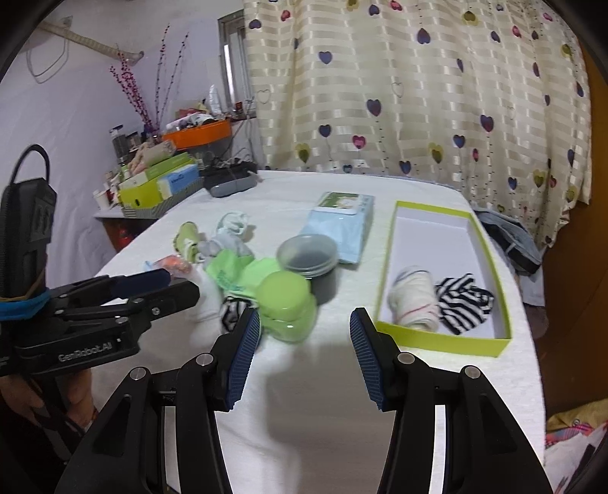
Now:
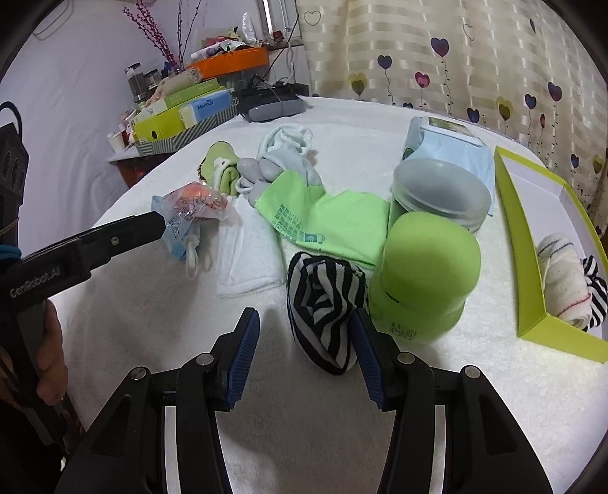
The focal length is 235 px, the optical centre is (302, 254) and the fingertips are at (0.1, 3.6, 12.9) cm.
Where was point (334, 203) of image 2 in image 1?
[257, 266]
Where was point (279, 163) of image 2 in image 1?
[220, 245]
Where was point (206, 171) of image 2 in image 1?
[179, 246]
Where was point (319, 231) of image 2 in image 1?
[243, 284]
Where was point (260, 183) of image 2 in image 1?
[209, 257]
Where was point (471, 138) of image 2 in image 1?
[347, 210]
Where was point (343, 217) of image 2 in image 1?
[259, 275]
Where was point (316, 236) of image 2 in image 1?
[241, 287]
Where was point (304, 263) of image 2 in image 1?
[229, 302]
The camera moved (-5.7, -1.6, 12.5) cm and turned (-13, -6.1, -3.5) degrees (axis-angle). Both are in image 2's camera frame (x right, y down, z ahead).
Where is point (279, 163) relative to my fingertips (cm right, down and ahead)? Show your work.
Match in image 1: (220, 245)
Lens distortion: too large to triangulate
Estimated depth ≈ 17.5 cm
Right of the camera ≈ -1.8 cm
Down from the camera ≈ -7.2 cm
From the fingertips = (right, down, depth) - fingertips = (-1.8, -7.2, 17.5) - (0.1, 3.6, 12.9) = (-1.9, -10.8, 4.6) cm
Between the fingers? no
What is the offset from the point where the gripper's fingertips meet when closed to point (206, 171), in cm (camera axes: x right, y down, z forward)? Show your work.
Match in image 1: (179, 246)
Lens distortion: too large to triangulate
Estimated depth ≈ 23.6 cm
Right of the camera ≈ -10.7 cm
Down from the camera ≈ -9.3 cm
From the fingertips = (right, down, depth) - fingertips = (-10.7, -9.3, 23.6) - (0.1, 3.6, 12.9) = (-10.8, -12.9, 10.7) cm
Between the fingers? no
